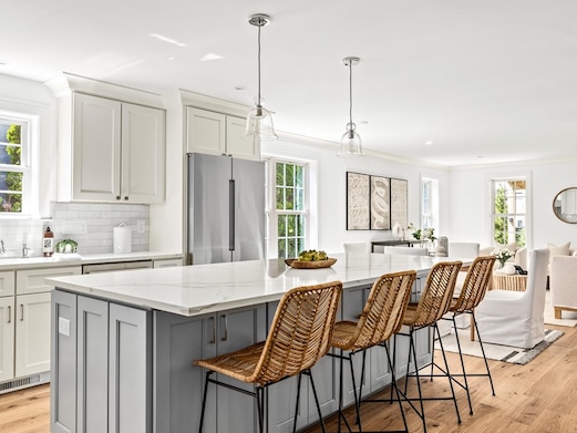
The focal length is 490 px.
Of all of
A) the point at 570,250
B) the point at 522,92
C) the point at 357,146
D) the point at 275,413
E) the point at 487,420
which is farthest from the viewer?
the point at 570,250

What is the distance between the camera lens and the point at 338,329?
255cm

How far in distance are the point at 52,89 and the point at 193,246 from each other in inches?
71.0

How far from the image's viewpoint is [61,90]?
4124 mm

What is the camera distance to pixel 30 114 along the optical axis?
4127mm

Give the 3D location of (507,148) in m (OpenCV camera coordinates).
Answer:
(3.52, -1.08, 7.76)

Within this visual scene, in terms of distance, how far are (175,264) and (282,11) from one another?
2.52 m

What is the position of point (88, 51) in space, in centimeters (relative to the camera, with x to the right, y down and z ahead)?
(-141, -116, 344)

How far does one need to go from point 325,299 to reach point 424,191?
8.46 meters

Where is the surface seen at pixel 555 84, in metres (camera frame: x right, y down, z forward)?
(2.32, -1.14, 4.20)

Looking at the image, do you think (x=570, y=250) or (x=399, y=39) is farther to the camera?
(x=570, y=250)

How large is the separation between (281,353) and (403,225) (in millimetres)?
7324

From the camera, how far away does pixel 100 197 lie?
4225mm

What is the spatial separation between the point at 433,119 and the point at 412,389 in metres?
3.27

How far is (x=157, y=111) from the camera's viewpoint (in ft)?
15.4

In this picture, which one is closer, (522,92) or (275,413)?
(275,413)

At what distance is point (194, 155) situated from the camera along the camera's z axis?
463 cm

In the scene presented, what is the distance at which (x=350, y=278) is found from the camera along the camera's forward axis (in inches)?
96.7

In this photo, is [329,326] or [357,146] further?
[357,146]

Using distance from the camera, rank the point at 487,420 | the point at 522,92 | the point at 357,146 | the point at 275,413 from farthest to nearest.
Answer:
1. the point at 522,92
2. the point at 357,146
3. the point at 487,420
4. the point at 275,413

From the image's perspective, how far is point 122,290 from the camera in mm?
2039

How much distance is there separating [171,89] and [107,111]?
581 mm

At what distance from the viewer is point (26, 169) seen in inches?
164
